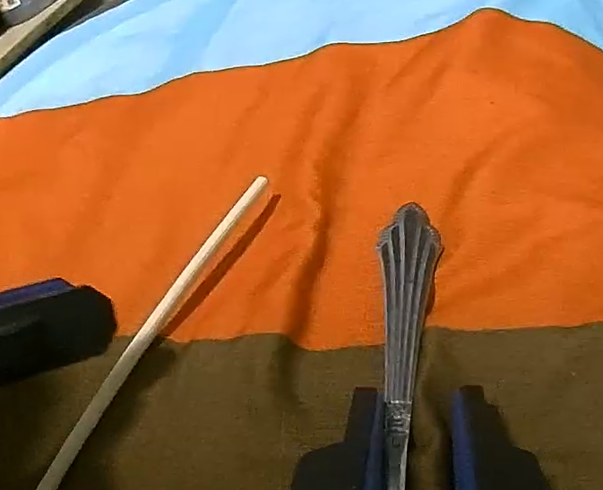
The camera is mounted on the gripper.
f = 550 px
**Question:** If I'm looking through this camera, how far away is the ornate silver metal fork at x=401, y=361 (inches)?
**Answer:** 5.0 inches

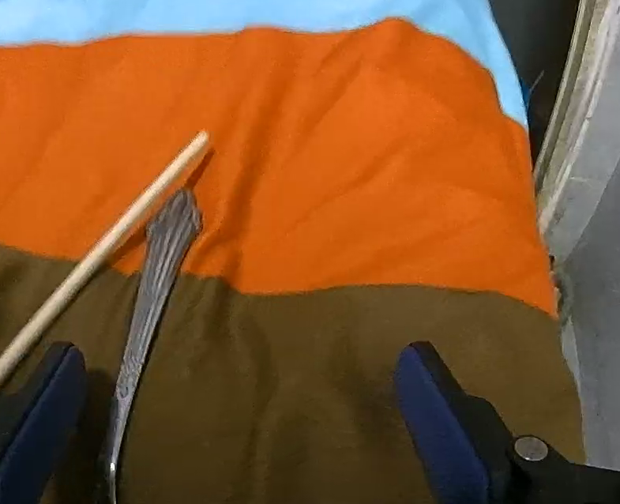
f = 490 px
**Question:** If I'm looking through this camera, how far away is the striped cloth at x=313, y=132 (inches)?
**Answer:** 7.6 inches

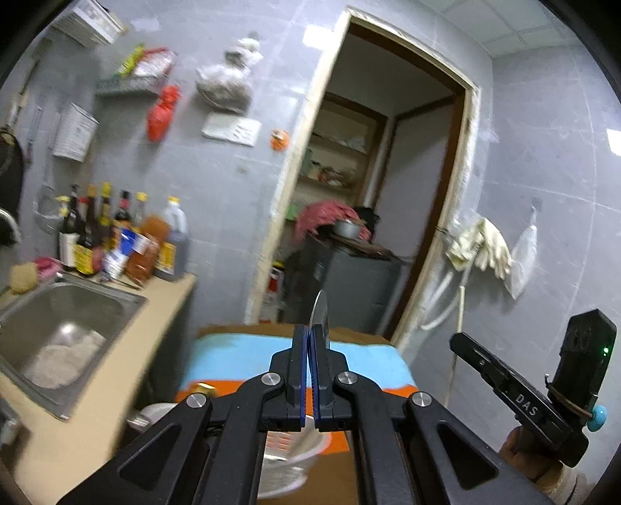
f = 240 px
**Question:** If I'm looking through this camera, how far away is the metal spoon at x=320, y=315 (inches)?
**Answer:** 5.2 inches

